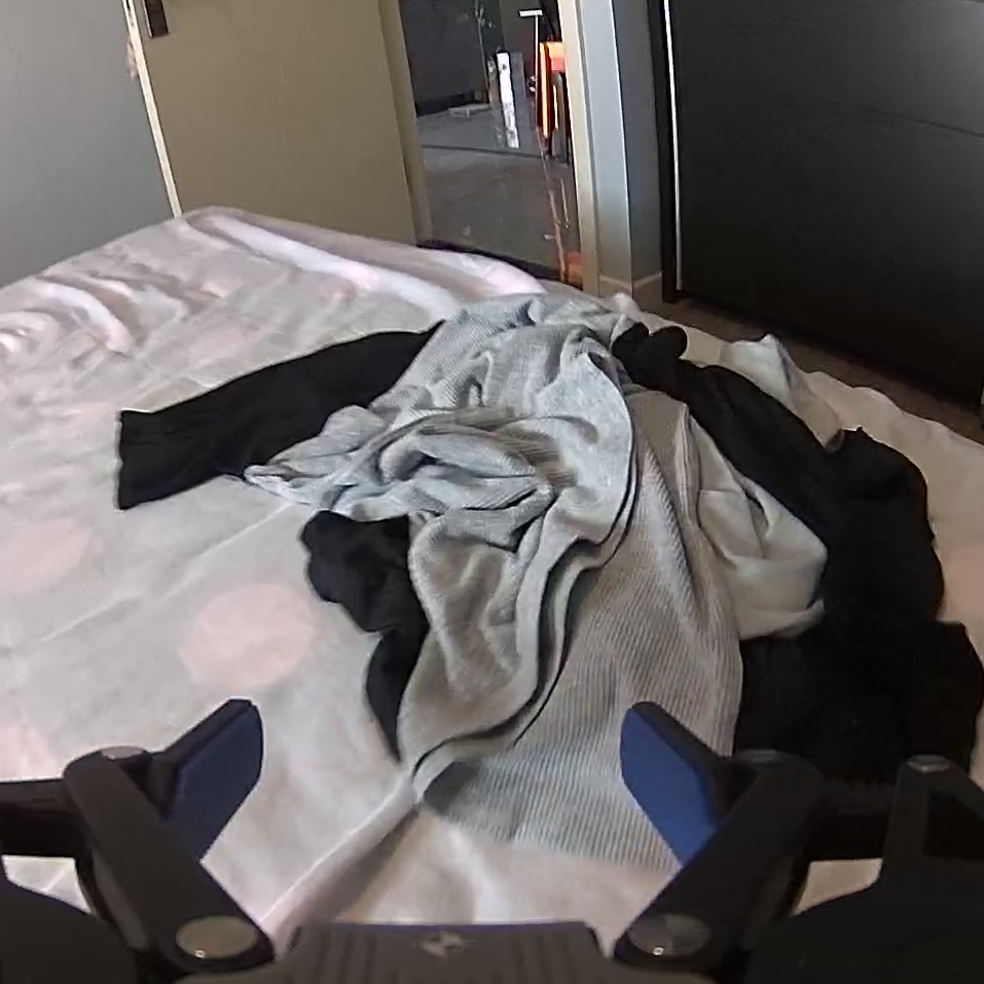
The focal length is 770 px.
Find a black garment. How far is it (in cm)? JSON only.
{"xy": [234, 436], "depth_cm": 50.1}
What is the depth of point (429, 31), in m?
4.419
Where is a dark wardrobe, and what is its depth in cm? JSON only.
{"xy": [975, 148], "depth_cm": 93.5}
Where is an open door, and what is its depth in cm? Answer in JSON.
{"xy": [255, 45], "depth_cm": 164.9}
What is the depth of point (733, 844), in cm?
7.2
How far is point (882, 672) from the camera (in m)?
0.259
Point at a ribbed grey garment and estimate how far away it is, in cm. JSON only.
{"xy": [563, 580], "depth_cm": 29.2}
